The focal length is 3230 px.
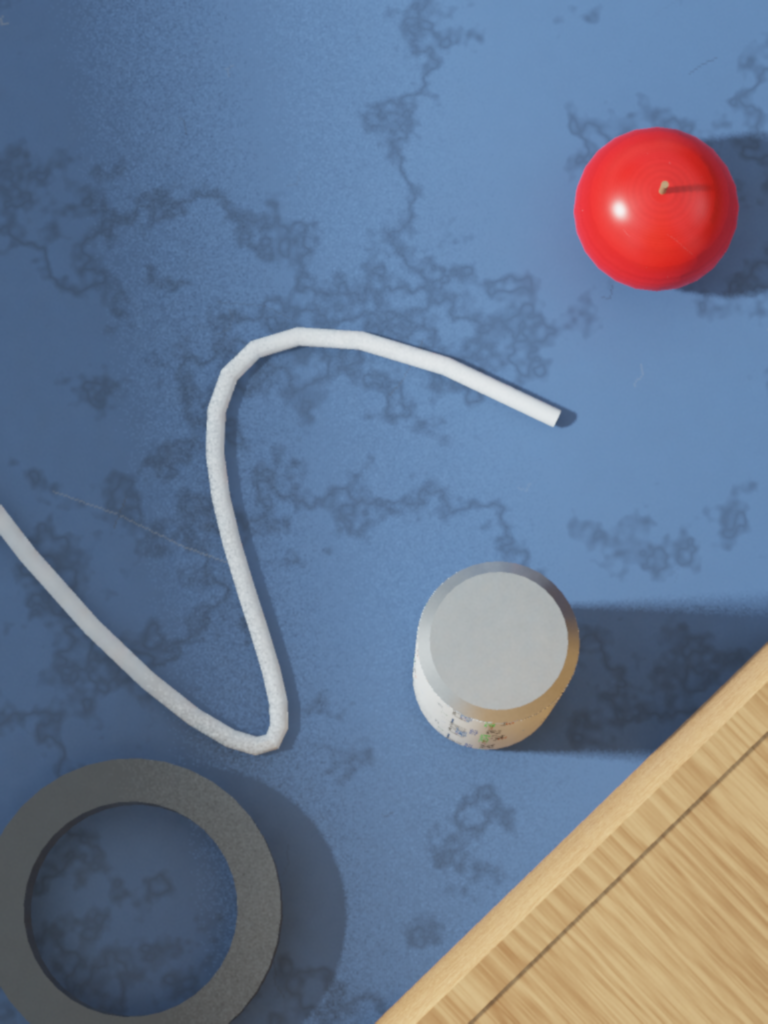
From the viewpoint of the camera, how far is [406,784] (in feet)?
3.861

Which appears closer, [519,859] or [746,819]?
[746,819]

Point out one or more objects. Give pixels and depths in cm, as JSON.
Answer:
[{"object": "can", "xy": [494, 654], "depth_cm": 104.9}]

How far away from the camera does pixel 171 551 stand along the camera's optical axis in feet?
3.900

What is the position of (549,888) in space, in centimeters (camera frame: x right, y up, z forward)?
(3.4, -7.8, 66.6)

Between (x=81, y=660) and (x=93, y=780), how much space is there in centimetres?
5.2

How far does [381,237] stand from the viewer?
1205 mm

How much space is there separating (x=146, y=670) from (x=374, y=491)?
0.107 metres

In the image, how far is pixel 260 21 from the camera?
1.217 m

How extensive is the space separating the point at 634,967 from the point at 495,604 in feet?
1.418

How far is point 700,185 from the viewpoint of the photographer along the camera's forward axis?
1155mm

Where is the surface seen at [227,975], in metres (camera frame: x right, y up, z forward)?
(-0.055, -0.164, 1.143)

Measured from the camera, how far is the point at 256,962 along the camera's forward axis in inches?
45.04

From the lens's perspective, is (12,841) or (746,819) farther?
(12,841)

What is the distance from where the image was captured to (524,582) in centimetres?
105.2

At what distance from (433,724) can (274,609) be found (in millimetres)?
74

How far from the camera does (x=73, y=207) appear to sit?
1.207 m

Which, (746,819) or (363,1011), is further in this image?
(363,1011)
